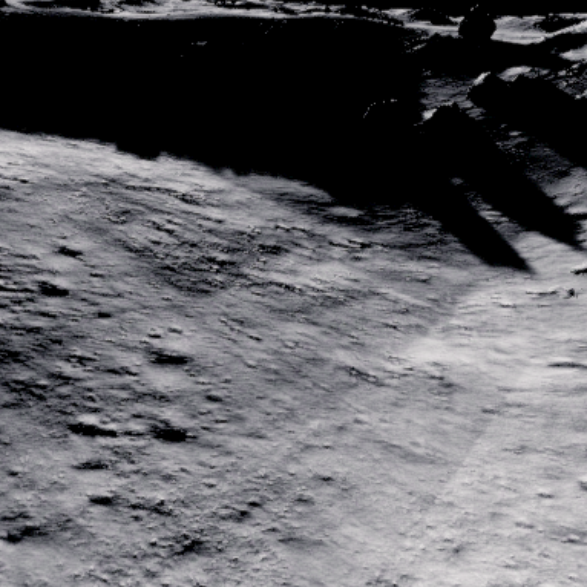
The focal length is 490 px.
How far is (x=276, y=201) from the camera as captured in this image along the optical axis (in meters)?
29.6

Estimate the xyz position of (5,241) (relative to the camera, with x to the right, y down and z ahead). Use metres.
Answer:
(-12.17, -2.19, 19.23)

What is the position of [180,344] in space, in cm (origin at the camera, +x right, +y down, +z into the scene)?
(-385, 170, 1604)

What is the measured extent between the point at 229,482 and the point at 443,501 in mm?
5219

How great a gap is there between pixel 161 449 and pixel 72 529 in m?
2.87

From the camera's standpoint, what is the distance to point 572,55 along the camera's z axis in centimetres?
4324

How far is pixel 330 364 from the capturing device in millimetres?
16873

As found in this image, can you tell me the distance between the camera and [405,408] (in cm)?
1544

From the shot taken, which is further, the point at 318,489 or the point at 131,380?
the point at 131,380

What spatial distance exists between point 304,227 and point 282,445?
1536 cm

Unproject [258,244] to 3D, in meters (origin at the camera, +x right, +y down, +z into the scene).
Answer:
(-1.83, -2.37, 23.78)

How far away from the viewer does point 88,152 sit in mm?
31948

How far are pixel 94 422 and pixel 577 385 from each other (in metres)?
14.6

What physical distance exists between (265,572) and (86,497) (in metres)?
4.30

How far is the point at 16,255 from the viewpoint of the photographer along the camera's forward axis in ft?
60.8

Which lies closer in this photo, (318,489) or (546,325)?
(318,489)

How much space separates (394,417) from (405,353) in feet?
12.2

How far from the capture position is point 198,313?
17755 mm

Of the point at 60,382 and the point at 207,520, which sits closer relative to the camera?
the point at 207,520

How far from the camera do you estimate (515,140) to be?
34206 millimetres

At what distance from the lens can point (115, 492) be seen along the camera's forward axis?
10.9 meters

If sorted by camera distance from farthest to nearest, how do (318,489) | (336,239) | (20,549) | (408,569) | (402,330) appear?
(336,239) > (402,330) > (318,489) > (408,569) > (20,549)

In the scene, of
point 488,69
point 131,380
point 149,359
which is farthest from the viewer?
point 488,69
